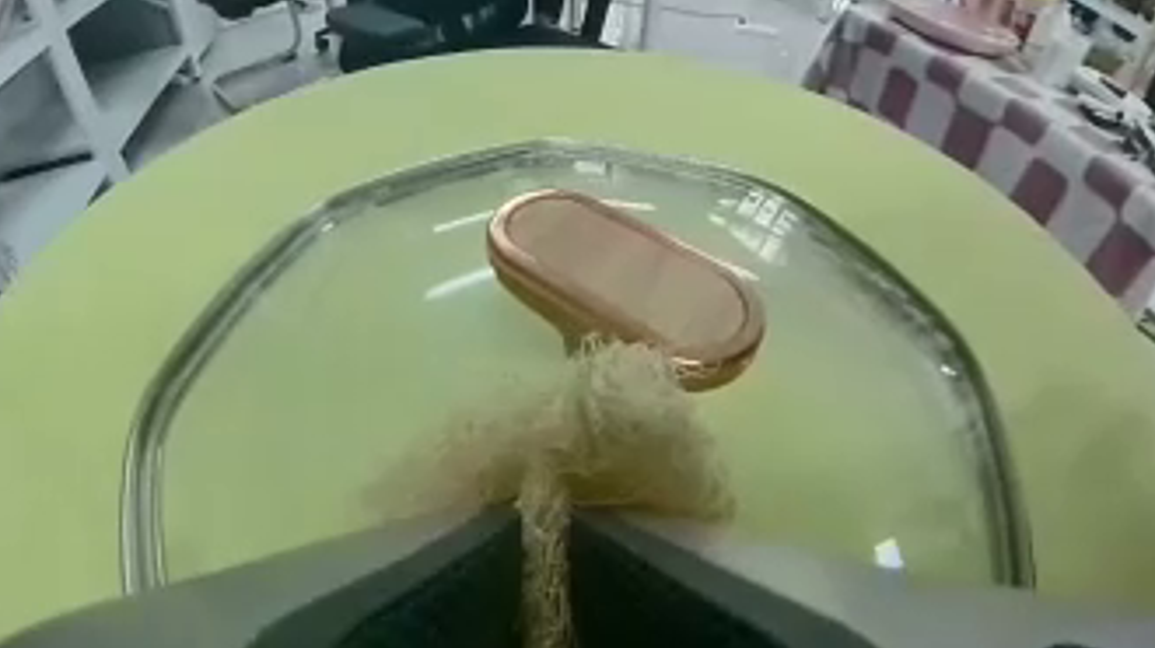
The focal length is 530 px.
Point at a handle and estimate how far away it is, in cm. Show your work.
Position in the image: (628, 281)
Endpoints: (496, 217), (751, 363)
Size in pixels = √((751 - 496)² + (363 - 217)²) = 294 px
Real size ≈ 7.1 cm
Distance from the camera = focal length × real size / size in pixels = 530 × 7.1 / 294 = 12.8 cm
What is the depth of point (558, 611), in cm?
9.8
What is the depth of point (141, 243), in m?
0.23
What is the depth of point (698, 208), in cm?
25.2
